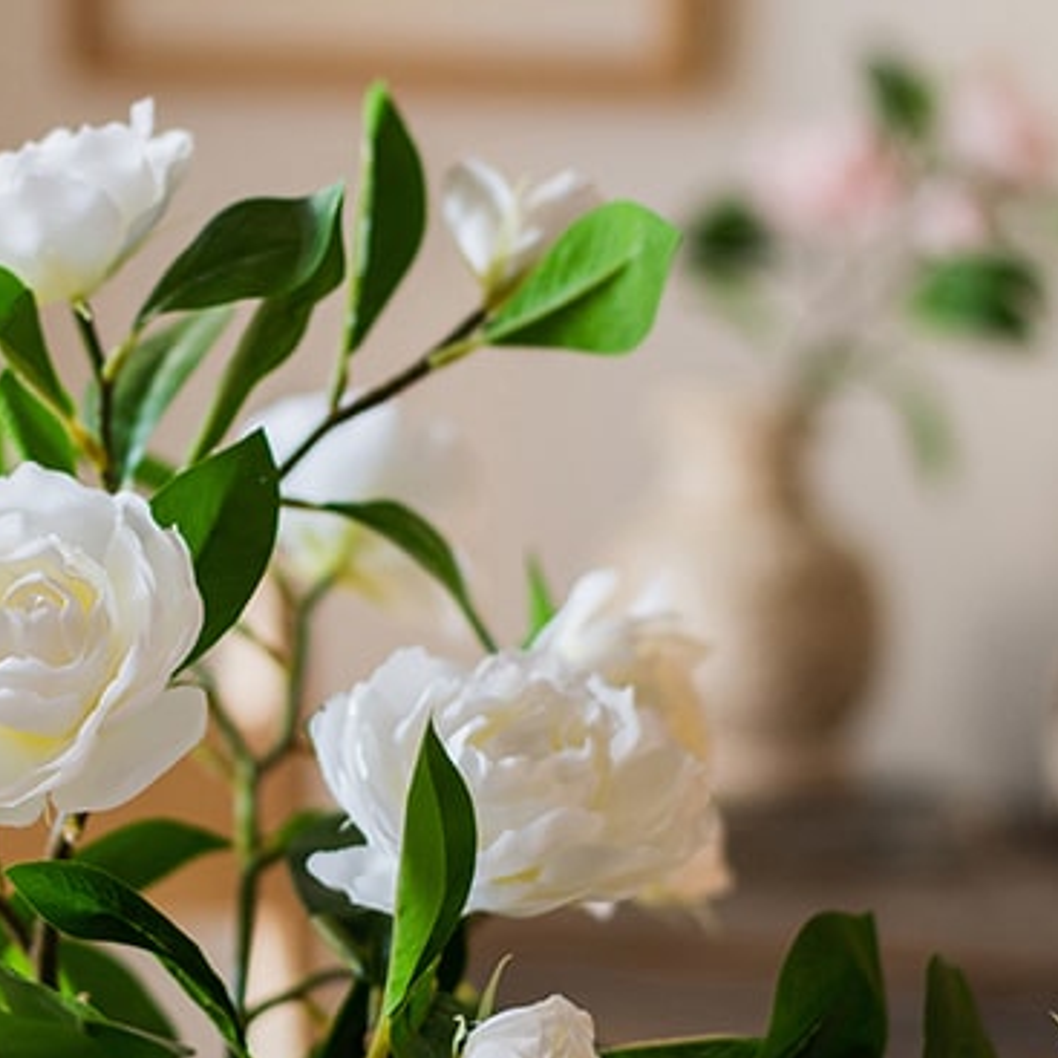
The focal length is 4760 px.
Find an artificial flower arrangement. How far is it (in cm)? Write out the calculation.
Position in the image: (892, 237)
Endpoints: (739, 330), (1056, 134)
Span in pixels = sqrt((1056 - 739)**2 + (330 - 134)**2) = 373 px
Real span ~ 18.9 cm
Depth = focal length * real span / span in pixels = 4760 * 18.9 / 373 = 241.2 cm
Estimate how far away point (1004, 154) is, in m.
2.38
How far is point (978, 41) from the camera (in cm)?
250.5
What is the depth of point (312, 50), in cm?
254.5
